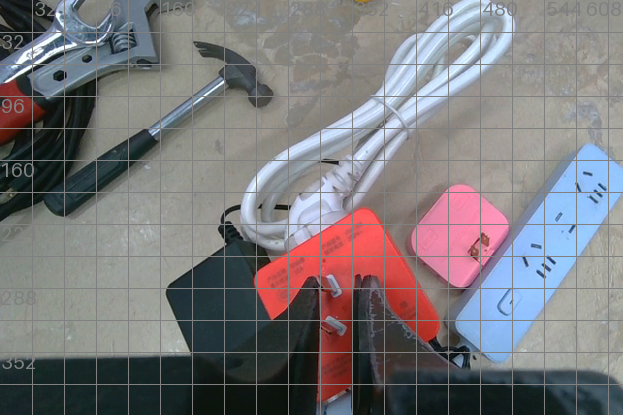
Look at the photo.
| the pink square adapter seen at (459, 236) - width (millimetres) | 55 |
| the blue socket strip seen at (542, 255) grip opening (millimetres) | 47 |
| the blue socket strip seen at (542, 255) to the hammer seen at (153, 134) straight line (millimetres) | 282 |
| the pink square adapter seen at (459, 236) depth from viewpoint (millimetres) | 278 |
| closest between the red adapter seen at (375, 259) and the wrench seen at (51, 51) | red adapter |
